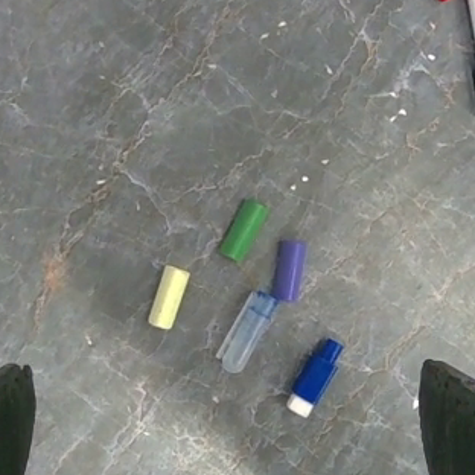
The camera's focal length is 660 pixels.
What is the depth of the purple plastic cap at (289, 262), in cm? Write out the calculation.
True size ≈ 3.0 cm
Endpoints: (284, 301), (293, 240)
Apparent size = √((293 − 284)² + (301 − 240)²) = 62 px
Depth = focal length × true size / apparent size = 660 × 3.0 / 62 = 31.9 cm
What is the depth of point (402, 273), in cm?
34.3
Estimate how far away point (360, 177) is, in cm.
33.7
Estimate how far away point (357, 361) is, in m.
0.346
